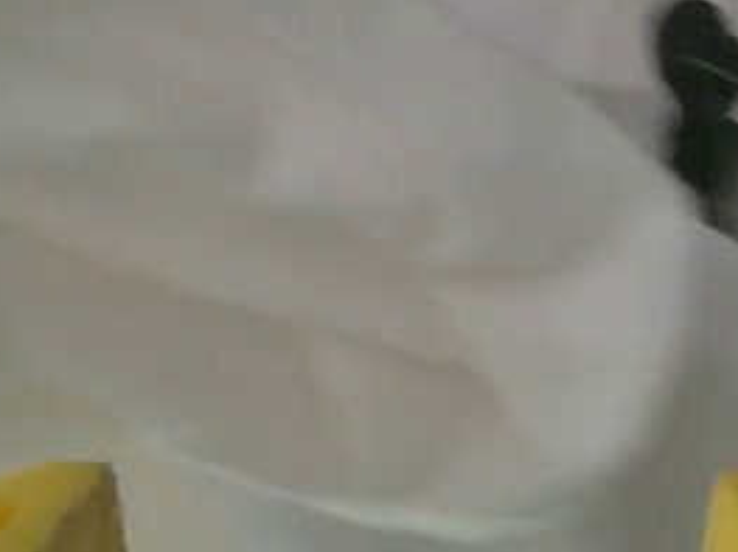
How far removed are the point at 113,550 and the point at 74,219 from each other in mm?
53

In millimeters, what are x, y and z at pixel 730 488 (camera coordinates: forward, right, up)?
(91, 29, -17)

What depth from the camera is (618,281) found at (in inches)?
5.59

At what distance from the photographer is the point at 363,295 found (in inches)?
6.06

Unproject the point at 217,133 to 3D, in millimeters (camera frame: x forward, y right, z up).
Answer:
(137, -19, 18)

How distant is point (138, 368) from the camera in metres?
0.15

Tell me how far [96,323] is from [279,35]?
4.5cm

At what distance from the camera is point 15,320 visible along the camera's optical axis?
138mm

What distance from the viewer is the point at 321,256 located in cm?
14.9

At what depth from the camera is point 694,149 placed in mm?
260

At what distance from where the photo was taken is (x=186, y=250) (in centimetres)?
14.6

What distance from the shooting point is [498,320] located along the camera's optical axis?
6.05 inches

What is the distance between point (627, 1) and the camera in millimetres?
331

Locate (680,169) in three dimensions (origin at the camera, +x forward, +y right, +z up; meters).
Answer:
(0.264, 0.075, 0.026)
